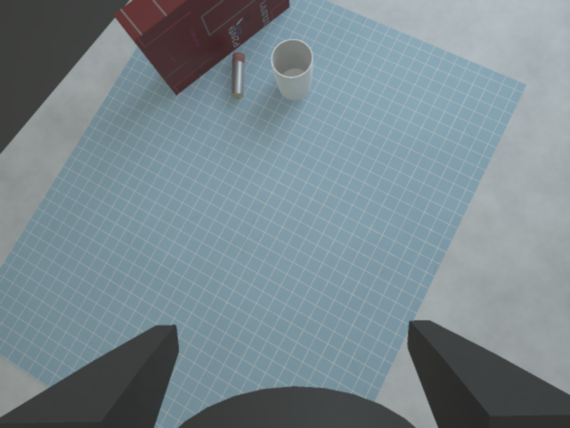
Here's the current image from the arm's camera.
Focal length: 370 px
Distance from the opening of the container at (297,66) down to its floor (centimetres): 4.9
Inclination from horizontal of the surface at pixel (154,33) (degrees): 90
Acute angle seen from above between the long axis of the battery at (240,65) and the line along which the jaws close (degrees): 88
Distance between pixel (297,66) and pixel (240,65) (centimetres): 6.4
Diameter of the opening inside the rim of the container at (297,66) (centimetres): 4.0
